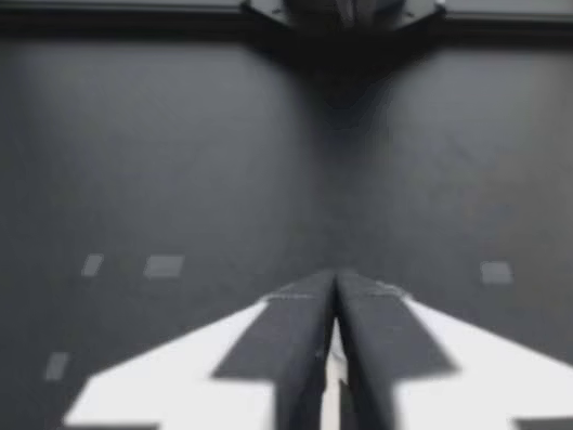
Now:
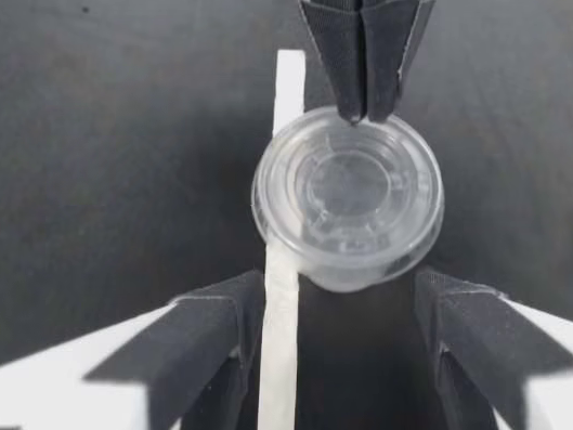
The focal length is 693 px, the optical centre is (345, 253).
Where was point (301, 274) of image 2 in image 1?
[341, 383]
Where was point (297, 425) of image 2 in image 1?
out of view
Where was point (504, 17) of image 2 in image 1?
[440, 267]
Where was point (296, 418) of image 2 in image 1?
out of view
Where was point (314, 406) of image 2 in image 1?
out of view
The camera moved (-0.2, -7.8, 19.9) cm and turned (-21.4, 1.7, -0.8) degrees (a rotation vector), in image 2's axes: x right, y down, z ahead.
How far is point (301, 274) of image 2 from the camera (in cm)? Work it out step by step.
Same point in image 1: (341, 383)
Lens distortion: small
Without the rotation = (341, 383) rotated by (21.4, -1.7, 0.8) degrees = (320, 121)
Shift in y = 121 - 274 = -153 px
Pixels from centre = 121 - 253 = -132 px
Depth = (focal length × move down - pixels from centre × move ahead) / shift = (693 × (-7.8) - (-132) × 19.9) / (-153) = (-5405.4 - (-2626.8)) / (-153) = -2778.6 / (-153) = 18.2 cm
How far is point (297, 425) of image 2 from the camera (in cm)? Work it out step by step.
Same point in image 1: out of view, so can't triangulate
Depth ≈ 16.9 cm
